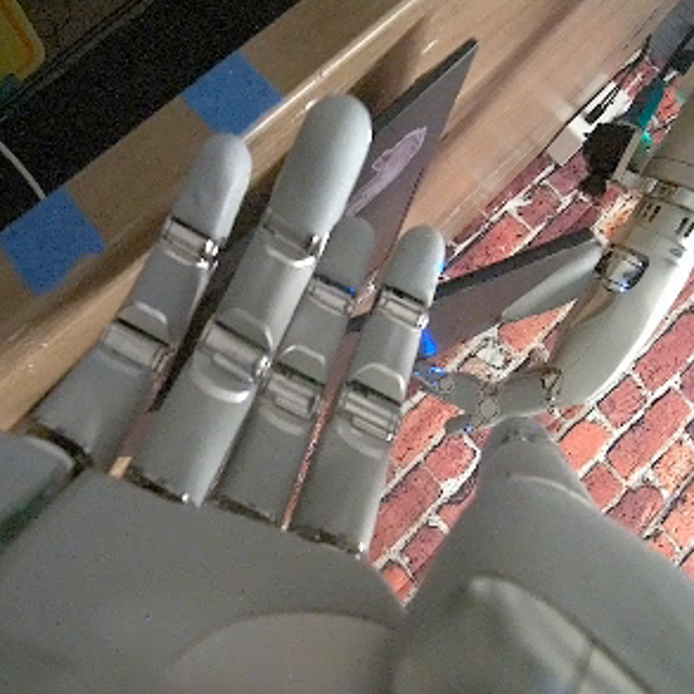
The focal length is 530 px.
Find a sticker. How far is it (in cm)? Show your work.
Position in the image: (53, 238)
Edges: (14, 269), (84, 216)
Span in pixels = √((84 - 14)² + (269 - 216)²) = 88 px
Physical span ≈ 2.3 cm
Depth = focal length × physical span / span in pixels = 530 × 2.3 / 88 = 13.9 cm
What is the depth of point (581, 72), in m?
0.600
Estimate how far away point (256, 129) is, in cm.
15.5
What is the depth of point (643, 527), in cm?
90.2
